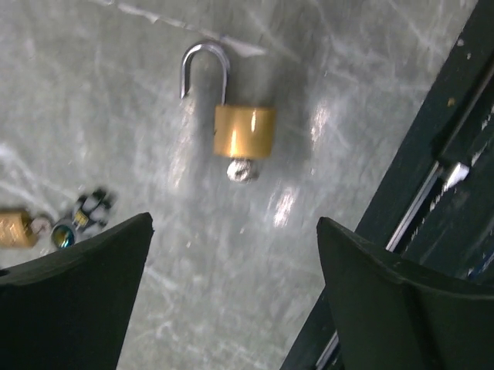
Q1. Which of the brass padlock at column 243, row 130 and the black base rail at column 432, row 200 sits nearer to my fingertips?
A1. It's the brass padlock.

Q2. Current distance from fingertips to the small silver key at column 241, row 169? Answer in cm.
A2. About 6.7cm from the small silver key at column 241, row 169.

